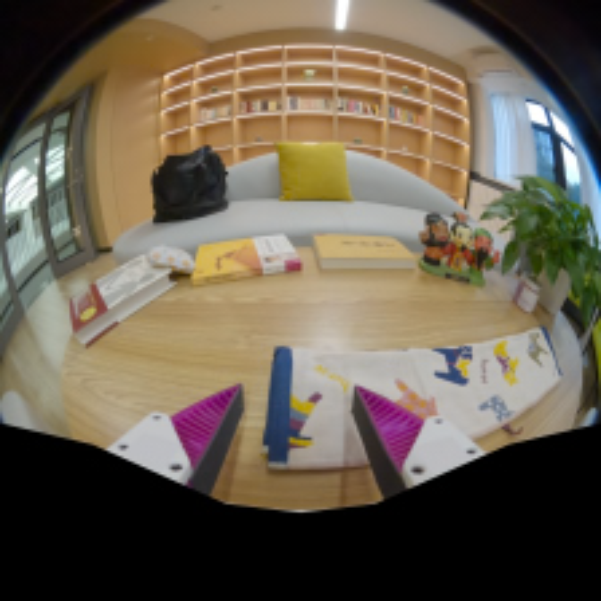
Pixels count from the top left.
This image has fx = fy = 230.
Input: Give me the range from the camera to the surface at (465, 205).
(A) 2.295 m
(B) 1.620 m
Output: (A) 2.295 m
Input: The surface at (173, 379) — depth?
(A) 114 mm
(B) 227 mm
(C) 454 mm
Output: (B) 227 mm
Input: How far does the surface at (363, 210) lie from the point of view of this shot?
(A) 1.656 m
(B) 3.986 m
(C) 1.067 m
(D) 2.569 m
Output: (C) 1.067 m
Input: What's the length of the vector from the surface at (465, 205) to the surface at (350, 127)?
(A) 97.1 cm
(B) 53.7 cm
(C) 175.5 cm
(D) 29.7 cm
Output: (C) 175.5 cm
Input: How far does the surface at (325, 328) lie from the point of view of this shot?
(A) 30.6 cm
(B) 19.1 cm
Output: (A) 30.6 cm
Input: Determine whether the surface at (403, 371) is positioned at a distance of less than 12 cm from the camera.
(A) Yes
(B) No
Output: (B) No
